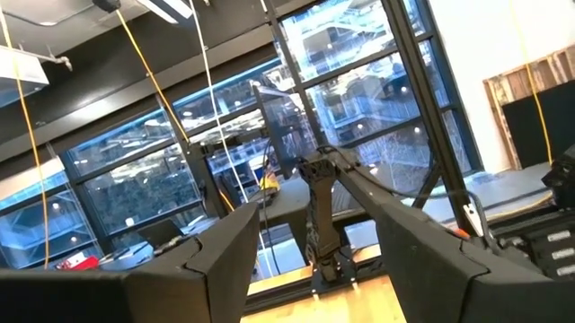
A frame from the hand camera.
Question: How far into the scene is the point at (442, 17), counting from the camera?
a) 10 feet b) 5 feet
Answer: a

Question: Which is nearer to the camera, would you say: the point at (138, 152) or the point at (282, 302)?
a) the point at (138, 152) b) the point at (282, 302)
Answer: b

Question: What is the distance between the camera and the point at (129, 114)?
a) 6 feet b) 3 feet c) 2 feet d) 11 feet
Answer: d

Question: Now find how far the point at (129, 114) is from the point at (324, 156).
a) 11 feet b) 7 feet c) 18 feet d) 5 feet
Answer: a

